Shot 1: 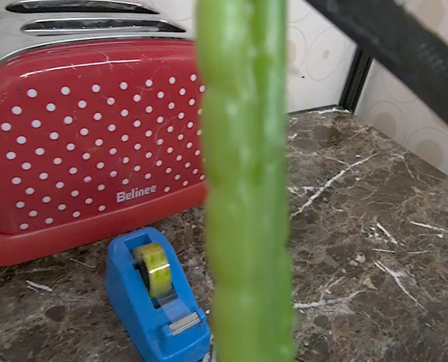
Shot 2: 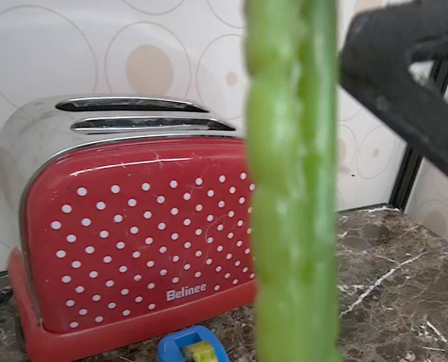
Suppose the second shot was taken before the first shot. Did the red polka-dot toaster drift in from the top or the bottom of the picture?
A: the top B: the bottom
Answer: B
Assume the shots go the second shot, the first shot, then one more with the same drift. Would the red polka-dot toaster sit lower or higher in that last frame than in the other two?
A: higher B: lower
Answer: A
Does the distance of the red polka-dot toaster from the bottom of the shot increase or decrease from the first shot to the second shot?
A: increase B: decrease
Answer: B
